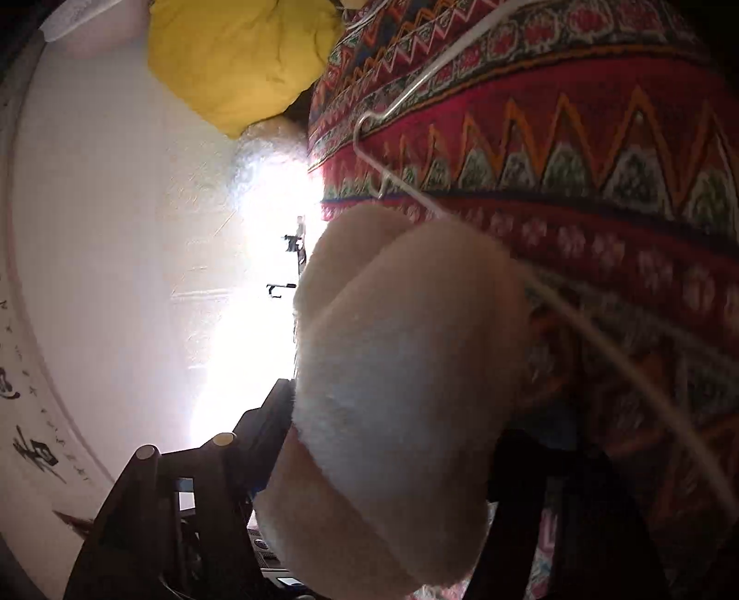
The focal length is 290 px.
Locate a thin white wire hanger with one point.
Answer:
[397, 182]

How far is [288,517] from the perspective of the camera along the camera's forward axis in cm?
6.0

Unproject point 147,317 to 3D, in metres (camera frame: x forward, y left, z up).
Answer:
(0.492, 0.487, -0.028)

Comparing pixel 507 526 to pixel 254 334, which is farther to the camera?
pixel 254 334

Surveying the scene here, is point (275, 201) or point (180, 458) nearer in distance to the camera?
point (180, 458)

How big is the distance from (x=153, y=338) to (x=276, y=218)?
40.4cm

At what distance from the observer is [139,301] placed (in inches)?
18.68

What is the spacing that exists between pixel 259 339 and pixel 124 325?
340 mm

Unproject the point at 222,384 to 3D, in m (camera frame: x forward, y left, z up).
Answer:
(0.615, 0.353, -0.195)

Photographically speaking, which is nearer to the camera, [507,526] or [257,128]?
[507,526]

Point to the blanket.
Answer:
[601, 139]

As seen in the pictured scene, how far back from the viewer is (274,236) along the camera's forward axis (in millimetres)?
554

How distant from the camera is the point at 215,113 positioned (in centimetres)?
34.1

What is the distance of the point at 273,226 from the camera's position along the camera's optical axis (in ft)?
1.624

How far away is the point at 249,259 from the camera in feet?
1.809

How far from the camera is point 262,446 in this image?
0.235ft

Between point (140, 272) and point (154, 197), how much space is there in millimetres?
160

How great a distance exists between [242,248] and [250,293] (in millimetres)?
100

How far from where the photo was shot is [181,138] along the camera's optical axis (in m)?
0.403
